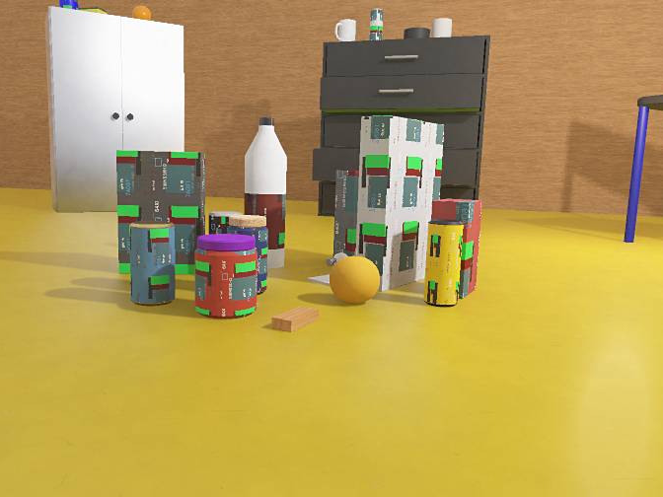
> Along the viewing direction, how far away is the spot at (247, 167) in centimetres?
Roughly 111 centimetres.
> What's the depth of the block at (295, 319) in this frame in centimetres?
Roughly 70 centimetres.
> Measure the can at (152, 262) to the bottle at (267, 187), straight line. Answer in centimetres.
Roughly 38 centimetres.
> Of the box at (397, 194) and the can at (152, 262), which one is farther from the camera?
The box.
